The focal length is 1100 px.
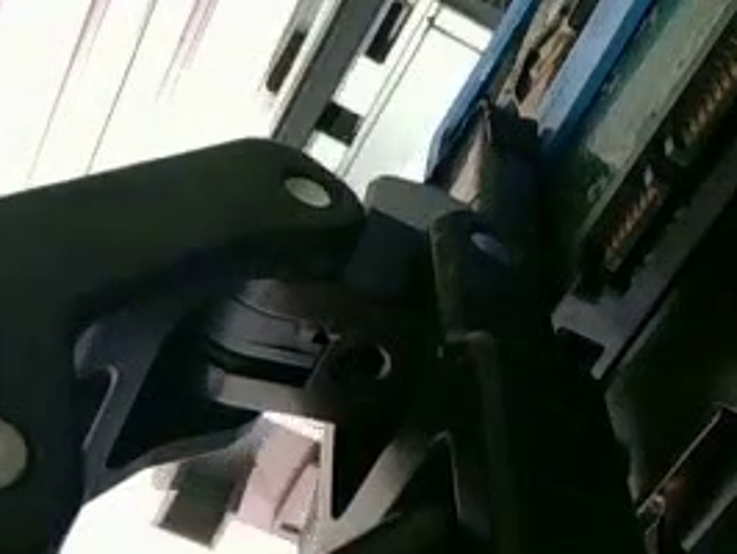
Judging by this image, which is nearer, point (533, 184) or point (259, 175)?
point (259, 175)

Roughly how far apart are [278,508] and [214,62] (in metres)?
0.262

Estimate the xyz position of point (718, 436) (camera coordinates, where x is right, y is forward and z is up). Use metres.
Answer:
(0.041, 0.124, -0.019)

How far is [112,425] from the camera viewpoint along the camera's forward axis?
0.099 metres

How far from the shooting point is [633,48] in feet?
0.450

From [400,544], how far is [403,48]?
9.73 inches

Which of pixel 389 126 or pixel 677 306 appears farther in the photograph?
pixel 389 126

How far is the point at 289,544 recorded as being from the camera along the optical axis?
66.3 centimetres

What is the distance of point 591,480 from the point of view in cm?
8.5

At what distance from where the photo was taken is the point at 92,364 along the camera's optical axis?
0.093 metres

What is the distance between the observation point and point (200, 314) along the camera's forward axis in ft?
0.345

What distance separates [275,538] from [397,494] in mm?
582

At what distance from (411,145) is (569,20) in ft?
0.541

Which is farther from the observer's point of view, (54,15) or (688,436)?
(54,15)

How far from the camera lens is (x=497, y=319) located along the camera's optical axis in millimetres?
104

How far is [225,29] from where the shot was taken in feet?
1.635

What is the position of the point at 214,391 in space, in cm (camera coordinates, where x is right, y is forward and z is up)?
(-1.4, 10.8, -1.1)

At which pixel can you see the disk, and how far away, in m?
[716,1], 0.116 m
